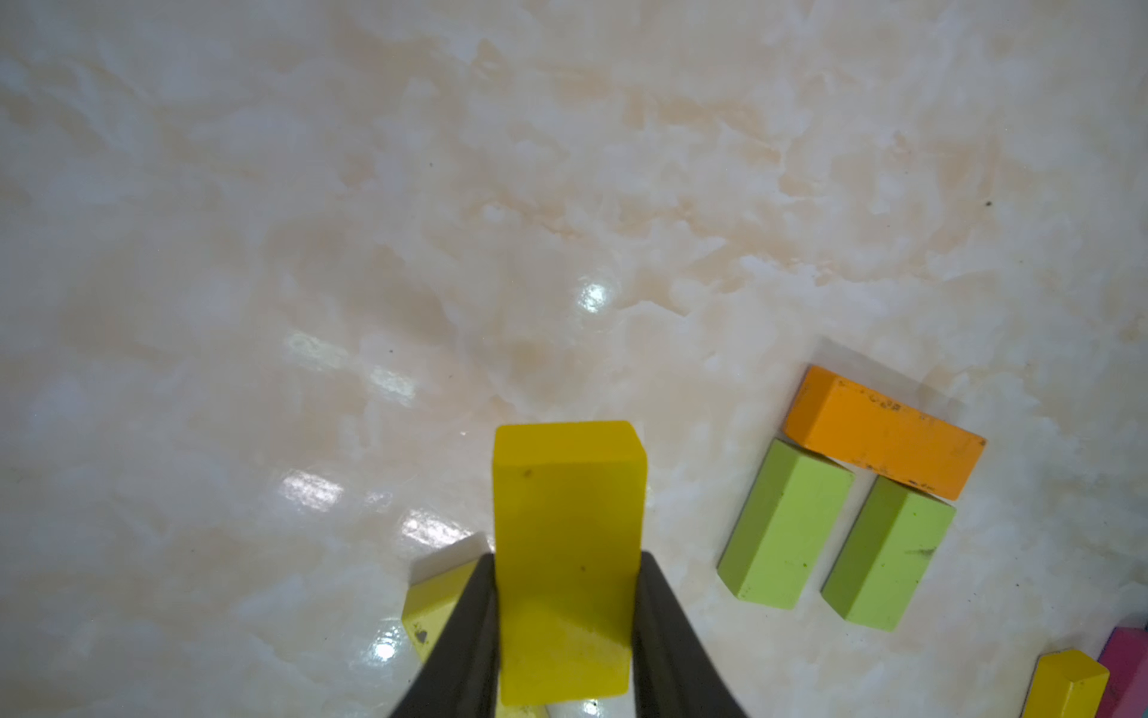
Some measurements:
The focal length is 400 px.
Q1. The long yellow-green brick @ x=795, y=502 — how long is it? In centimeters, please. Round it. Just the number.
A1. 6

Q2. The yellow block @ x=568, y=469 and the orange block @ x=846, y=422: distance? In centimeters, please. Round it. Just the number.
A2. 13

Q3. Farther one, the long yellow-green brick @ x=795, y=502 or the yellow block @ x=568, y=469?
A3. long yellow-green brick

